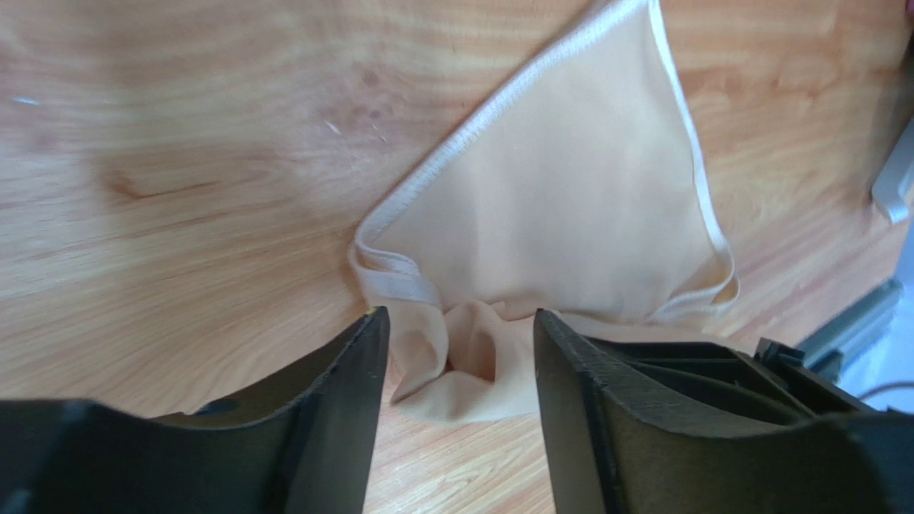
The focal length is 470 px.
Operator: Gripper pointing at the cloth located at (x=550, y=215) with under 0.02 meters of offset from its axis? True or false?
Robot: false
Operator: how far do I still have to push forward to be even with the cloth
Tell me briefly.
Robot: Roughly 0.076 meters.
